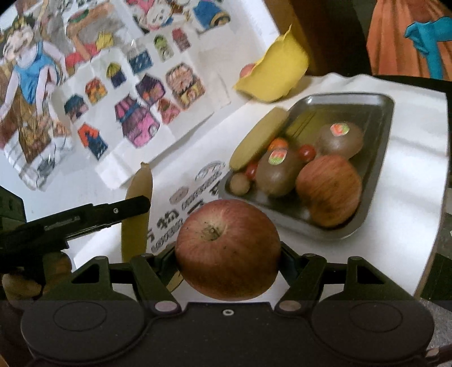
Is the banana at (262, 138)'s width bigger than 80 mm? no
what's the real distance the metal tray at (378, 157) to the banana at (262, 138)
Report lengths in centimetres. roughly 15.7 cm
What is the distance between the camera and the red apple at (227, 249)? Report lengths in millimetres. Around 98 mm.
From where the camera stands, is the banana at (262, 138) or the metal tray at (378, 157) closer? The metal tray.
